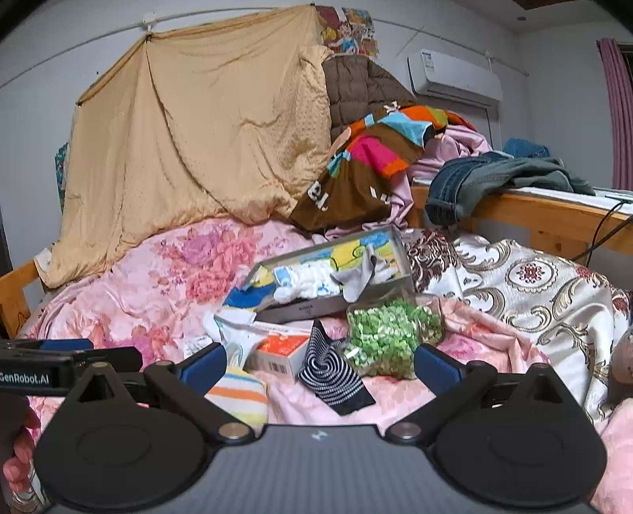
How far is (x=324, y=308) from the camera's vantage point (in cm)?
49.3

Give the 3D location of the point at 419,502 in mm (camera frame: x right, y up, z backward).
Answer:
(16, -37, -35)

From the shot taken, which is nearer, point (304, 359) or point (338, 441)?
point (338, 441)

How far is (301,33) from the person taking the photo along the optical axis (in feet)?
3.705

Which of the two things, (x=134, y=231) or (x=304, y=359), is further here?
(x=134, y=231)

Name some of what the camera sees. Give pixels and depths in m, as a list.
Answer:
- pastel cloth (237, 395): 0.238 m
- wooden bench (554, 218): 0.371 m
- patterned cream cover (534, 285): 0.342 m
- black-and-white sock (332, 374): 0.335 m
- orange box (281, 352): 0.375 m
- tray (305, 308): 0.497 m

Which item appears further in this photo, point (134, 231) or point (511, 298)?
point (134, 231)

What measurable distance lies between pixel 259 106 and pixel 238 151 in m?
0.234

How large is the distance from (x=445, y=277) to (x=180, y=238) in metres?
0.769

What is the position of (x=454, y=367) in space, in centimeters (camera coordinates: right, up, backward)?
(4.8, -3.3, -9.3)

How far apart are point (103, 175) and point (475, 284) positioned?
52.92 inches

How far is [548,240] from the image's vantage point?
1.289ft

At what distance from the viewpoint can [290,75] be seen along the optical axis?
1.035m

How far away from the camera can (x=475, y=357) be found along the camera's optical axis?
303 mm

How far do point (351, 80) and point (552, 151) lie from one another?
239.8 cm

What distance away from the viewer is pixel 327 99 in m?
0.897

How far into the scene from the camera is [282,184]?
100.2cm

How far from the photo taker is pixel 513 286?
363 millimetres
